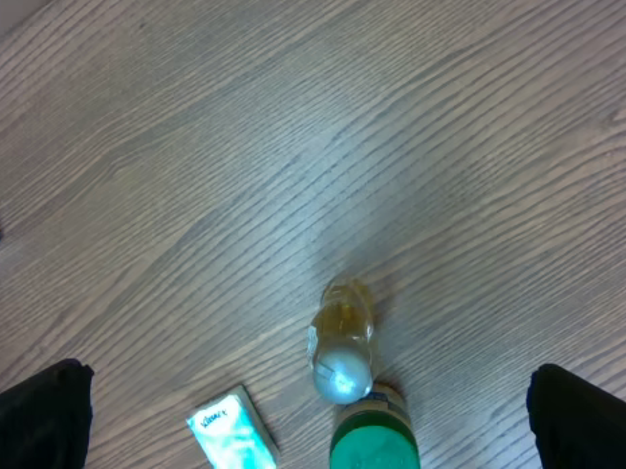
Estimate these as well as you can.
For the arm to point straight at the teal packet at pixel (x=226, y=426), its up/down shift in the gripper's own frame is 24.5 cm down.
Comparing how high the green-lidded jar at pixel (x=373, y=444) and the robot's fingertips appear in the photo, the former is lower.
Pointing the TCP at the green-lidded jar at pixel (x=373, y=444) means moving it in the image down.
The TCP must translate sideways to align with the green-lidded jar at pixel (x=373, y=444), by 3.6 cm right.
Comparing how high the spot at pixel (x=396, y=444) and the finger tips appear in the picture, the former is lower.
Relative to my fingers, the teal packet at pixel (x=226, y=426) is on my left.
